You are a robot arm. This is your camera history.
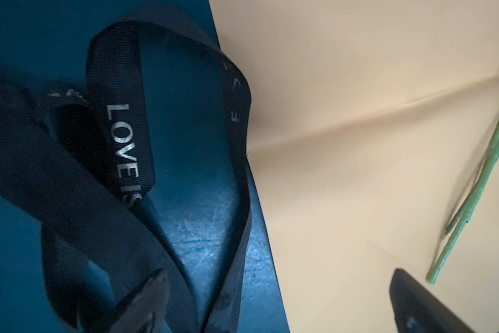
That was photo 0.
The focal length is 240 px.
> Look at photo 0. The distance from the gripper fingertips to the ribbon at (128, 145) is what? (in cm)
10.4
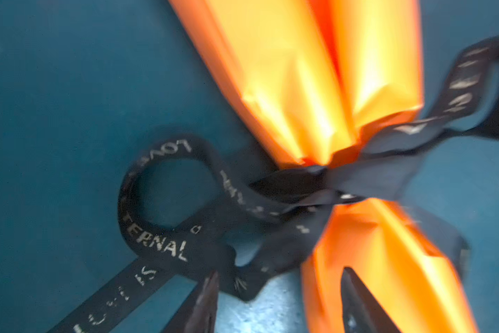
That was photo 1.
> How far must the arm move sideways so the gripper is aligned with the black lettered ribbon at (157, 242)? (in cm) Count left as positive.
+7.7
